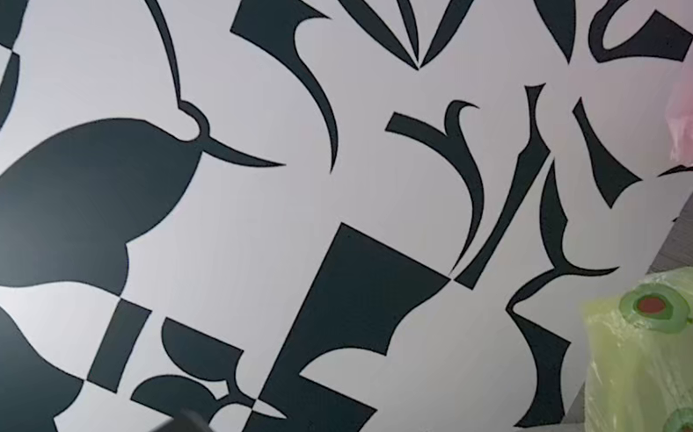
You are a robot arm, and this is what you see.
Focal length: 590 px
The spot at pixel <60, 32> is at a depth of 568 millimeters.
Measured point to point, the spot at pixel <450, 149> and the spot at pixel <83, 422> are 468 millimeters apart.
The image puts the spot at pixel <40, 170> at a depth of 589 millimeters.
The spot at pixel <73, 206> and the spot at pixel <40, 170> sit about 41 millimeters from each other.
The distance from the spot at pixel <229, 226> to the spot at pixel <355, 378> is 207 millimeters.
